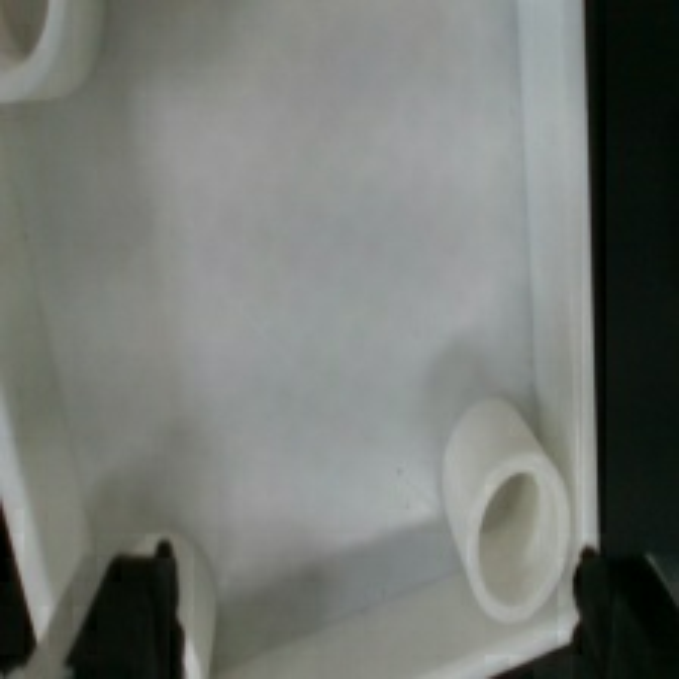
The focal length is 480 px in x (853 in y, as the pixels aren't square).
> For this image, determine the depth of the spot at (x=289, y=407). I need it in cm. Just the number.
15.7
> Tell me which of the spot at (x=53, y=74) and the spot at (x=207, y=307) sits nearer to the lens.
spot at (x=53, y=74)
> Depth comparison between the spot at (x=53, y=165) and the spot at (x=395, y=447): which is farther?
spot at (x=395, y=447)
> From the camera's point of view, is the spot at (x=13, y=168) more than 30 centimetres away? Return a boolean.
false
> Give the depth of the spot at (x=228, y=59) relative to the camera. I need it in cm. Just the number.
13.9
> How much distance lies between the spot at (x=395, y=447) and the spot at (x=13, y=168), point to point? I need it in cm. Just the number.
12.5
